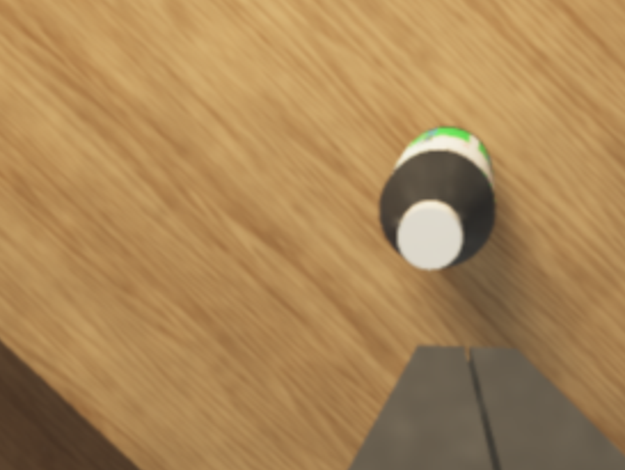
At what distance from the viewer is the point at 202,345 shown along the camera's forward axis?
2.081 ft

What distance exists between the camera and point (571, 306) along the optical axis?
0.568m

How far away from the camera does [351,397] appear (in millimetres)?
620

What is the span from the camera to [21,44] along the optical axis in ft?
1.988

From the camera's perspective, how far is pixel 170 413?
0.654 m

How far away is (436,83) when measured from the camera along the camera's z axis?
0.550 meters

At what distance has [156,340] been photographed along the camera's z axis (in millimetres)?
641

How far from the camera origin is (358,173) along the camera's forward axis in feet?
1.893
